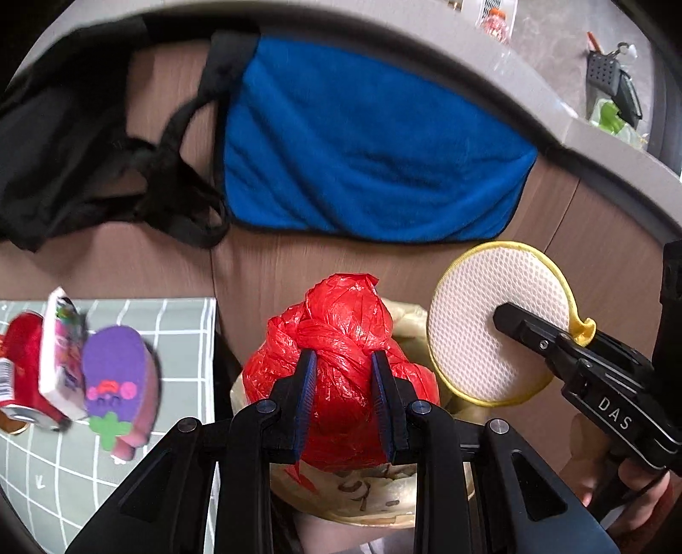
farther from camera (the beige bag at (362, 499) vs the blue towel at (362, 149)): blue towel
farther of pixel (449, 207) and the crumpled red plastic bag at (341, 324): pixel (449, 207)
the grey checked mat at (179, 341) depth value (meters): 0.204
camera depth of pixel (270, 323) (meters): 0.135
